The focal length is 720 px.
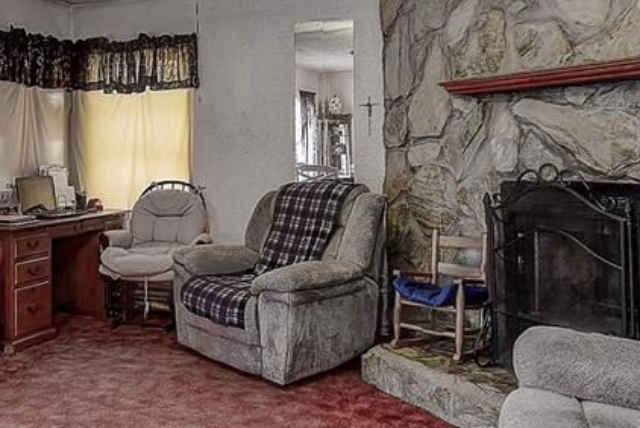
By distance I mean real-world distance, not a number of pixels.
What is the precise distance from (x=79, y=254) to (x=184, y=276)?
1229 millimetres

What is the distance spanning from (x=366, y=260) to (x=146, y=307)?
5.38 feet

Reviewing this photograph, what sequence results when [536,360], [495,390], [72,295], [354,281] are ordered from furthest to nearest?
1. [72,295]
2. [354,281]
3. [495,390]
4. [536,360]

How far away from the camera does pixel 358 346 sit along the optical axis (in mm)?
4193

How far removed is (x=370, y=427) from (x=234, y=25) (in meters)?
3.07

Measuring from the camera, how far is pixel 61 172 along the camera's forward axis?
16.8 ft

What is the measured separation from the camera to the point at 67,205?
199 inches

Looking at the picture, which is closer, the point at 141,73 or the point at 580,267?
the point at 580,267

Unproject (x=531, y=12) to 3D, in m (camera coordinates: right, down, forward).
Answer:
(1.03, -1.04, 3.87)

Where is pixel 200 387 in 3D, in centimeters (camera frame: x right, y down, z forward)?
(-62, 87, 366)

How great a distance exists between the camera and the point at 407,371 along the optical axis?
144 inches

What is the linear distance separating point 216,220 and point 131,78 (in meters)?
1.28

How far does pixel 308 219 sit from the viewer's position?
4515 mm

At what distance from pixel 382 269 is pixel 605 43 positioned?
5.81ft

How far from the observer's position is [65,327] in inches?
186

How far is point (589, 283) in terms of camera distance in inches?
142

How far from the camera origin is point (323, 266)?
400cm

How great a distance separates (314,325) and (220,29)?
2.46 meters

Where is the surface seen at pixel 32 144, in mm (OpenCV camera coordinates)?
(-2174, -515, 5096)

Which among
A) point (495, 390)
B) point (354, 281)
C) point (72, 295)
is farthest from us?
point (72, 295)

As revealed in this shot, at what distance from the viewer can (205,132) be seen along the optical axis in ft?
17.5

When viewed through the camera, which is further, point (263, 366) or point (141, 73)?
point (141, 73)

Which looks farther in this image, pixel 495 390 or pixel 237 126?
pixel 237 126
